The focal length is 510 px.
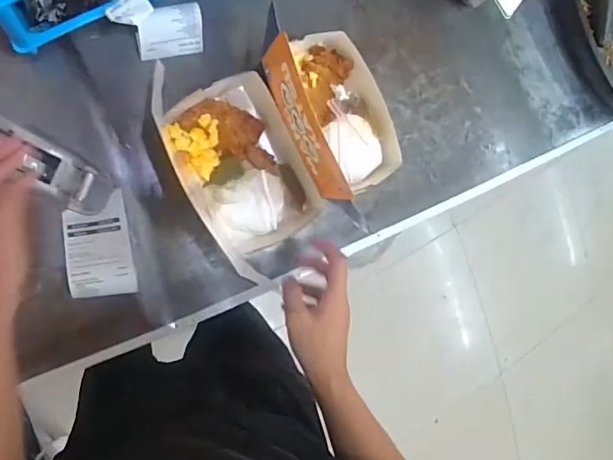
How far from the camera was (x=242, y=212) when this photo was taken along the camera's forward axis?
59.9cm

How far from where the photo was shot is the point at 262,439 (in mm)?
427

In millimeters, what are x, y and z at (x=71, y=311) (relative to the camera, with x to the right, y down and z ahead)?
(-283, 99, 569)

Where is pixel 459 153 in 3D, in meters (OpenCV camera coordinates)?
(0.231, -0.113, 0.736)

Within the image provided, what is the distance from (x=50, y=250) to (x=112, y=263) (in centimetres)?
8.0

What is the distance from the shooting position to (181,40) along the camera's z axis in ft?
1.94

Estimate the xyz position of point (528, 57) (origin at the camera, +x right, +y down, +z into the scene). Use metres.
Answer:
(0.392, -0.288, 0.784)

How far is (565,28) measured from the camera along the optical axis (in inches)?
31.16

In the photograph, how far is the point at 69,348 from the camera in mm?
583

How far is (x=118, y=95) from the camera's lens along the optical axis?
58.5 centimetres

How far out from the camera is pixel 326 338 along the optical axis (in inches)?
20.65

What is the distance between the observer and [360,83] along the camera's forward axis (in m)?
0.65

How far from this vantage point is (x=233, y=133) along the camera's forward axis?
0.61 meters
